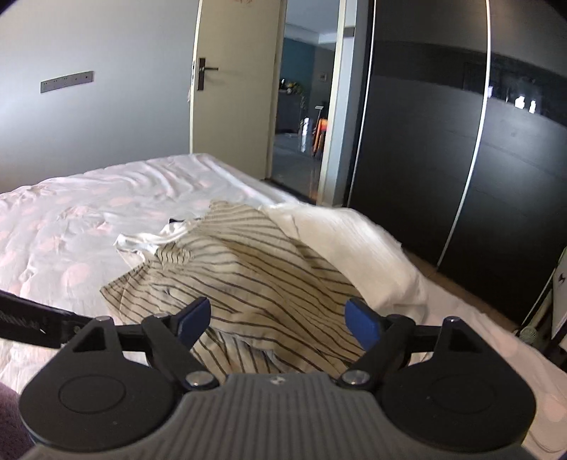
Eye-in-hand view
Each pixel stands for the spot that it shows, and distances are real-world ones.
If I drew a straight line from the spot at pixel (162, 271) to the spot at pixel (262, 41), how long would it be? My estimate is 213.6 centimeters.
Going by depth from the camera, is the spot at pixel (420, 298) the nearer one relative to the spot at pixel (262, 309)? no
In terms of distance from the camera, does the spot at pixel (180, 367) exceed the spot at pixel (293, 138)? no
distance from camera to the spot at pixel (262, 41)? That's 171.4 centimeters.
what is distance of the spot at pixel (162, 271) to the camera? The spot at pixel (162, 271) sits about 34.8 centimeters away.
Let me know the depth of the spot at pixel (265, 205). The depth is 73.0 centimeters.
